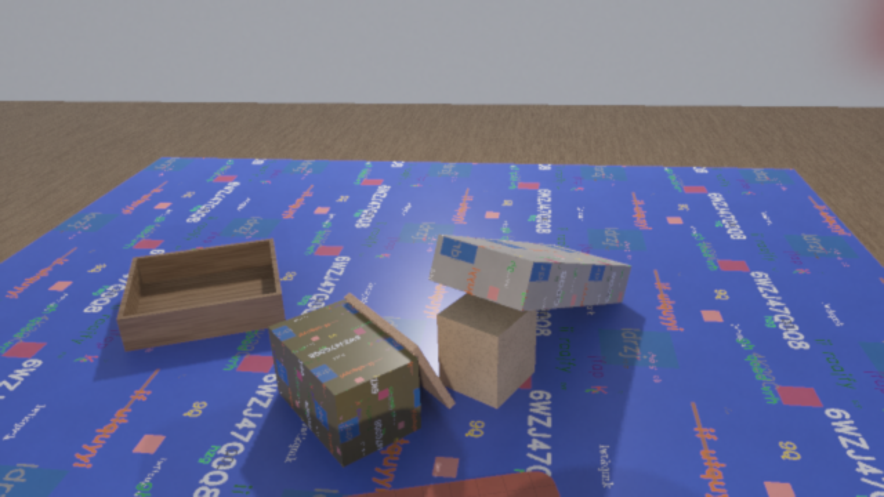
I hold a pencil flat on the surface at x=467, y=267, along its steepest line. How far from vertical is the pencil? 24°
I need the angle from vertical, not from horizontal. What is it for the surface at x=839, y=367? 90°
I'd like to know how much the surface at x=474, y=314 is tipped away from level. 0°
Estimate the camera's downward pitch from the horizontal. 26°
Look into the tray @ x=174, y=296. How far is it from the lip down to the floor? 0.030 m
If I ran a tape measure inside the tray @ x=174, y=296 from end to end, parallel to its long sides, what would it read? 0.137 m
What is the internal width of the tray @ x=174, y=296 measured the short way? 0.122 m
